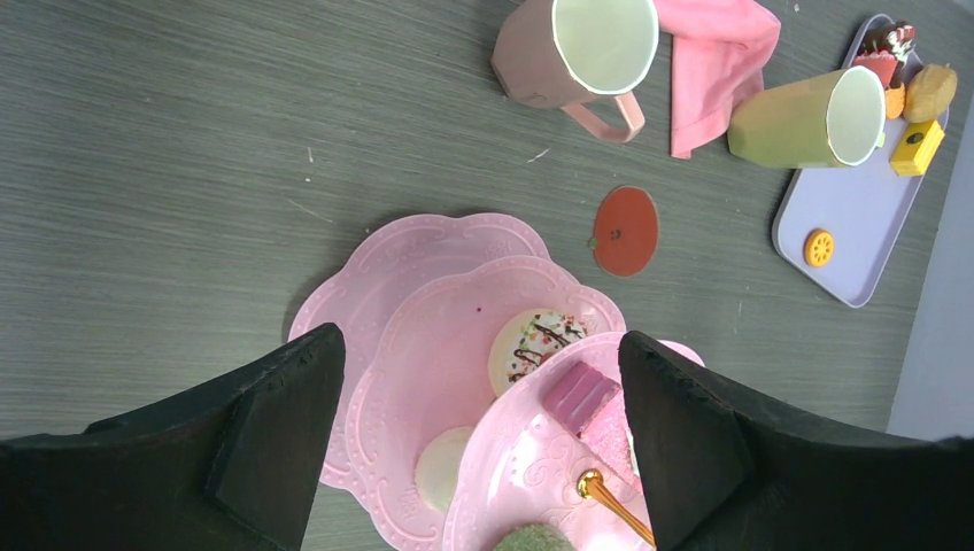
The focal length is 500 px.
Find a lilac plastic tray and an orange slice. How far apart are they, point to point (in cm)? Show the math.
Lilac plastic tray: pixel (850, 201), depth ≈ 61.1 cm
Orange slice: pixel (820, 246), depth ≈ 58.9 cm
Offset across the image ≈ 7.8 cm
Depth offset = 61.1 - 58.9 = 2.2 cm
Total distance = √(offset across the image² + depth offset²) = √(7.8² + 2.2²) = 8.1 cm
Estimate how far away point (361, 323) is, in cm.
38.2
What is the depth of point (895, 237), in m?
0.651
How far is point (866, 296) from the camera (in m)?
0.645
